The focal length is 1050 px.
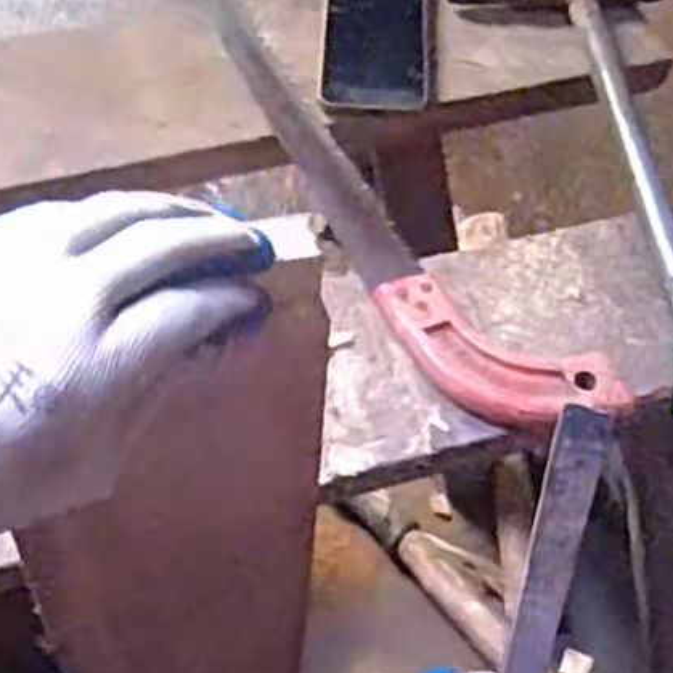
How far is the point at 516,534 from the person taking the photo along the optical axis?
3.272ft

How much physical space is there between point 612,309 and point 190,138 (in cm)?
30.4

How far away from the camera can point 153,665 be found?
88.5cm

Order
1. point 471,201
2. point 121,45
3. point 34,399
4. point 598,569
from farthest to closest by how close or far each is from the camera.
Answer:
point 471,201 > point 598,569 > point 121,45 > point 34,399

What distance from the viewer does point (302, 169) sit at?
0.670 m

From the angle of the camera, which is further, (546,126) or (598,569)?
(546,126)

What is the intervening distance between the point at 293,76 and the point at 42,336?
1.517ft

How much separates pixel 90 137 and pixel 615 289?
1.170ft

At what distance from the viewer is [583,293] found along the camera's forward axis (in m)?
0.625

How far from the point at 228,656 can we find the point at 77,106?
0.475 metres

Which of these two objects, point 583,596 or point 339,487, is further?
point 583,596

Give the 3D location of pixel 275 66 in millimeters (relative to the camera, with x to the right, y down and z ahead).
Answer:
(-43, -191, 734)

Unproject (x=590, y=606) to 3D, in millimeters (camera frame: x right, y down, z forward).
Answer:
(237, 251, 984)

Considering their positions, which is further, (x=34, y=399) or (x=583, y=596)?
(x=583, y=596)

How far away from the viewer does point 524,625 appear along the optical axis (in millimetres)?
398

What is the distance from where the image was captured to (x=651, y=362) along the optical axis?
591mm

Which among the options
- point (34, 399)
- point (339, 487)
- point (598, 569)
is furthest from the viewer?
point (598, 569)

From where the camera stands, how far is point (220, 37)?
751 millimetres

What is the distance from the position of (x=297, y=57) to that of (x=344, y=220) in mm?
160

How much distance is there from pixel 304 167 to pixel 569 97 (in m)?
0.214

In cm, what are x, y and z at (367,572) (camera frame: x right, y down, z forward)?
(3.0, 23.0, 103.6)

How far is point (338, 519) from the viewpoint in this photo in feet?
3.428

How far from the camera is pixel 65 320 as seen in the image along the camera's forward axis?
1.022 ft
